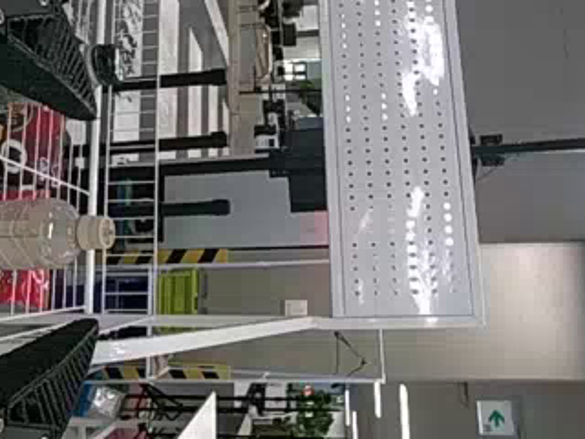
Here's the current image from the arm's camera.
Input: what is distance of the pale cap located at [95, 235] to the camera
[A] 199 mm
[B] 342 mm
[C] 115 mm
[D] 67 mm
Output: B
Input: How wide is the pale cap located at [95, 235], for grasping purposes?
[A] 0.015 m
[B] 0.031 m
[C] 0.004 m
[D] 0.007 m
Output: B
